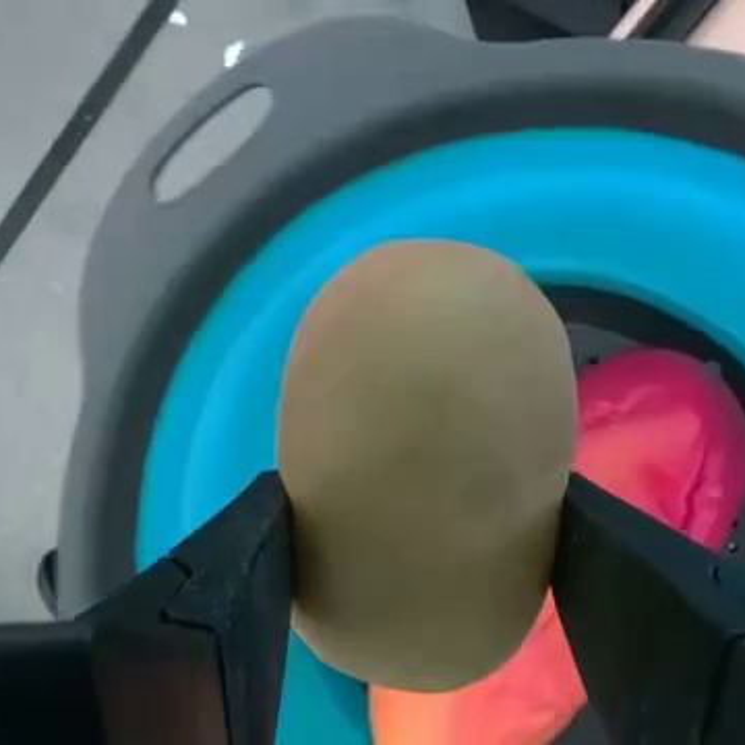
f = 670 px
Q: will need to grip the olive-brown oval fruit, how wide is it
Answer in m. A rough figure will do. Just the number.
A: 0.04
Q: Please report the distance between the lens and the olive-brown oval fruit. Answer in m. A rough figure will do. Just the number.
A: 0.09
